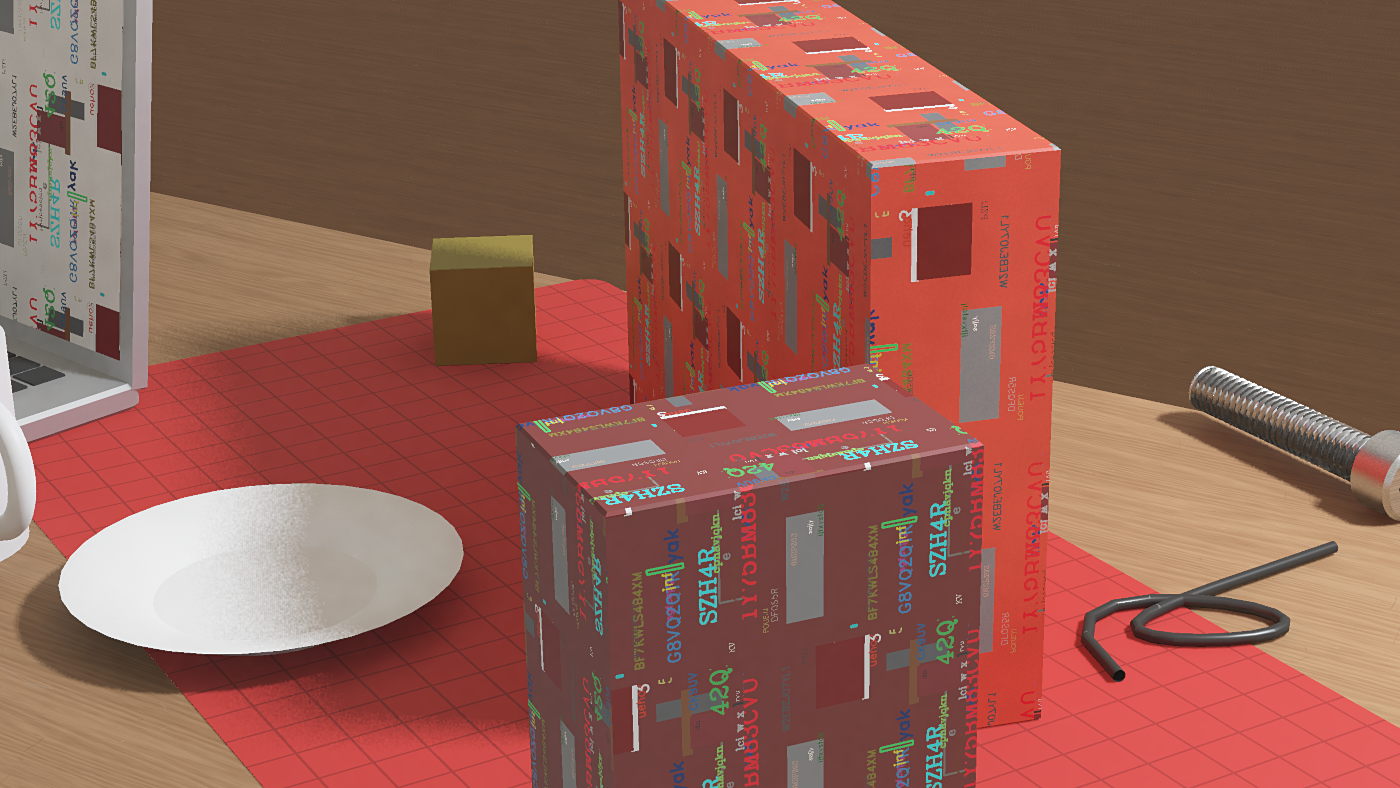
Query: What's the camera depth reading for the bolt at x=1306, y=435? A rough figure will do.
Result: 997 mm.
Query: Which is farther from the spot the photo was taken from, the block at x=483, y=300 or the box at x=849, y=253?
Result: The block.
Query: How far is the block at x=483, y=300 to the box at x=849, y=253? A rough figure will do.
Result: 387 mm.
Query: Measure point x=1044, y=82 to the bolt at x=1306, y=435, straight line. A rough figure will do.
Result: 3403 mm.
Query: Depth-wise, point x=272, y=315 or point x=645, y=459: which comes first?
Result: Point x=645, y=459.
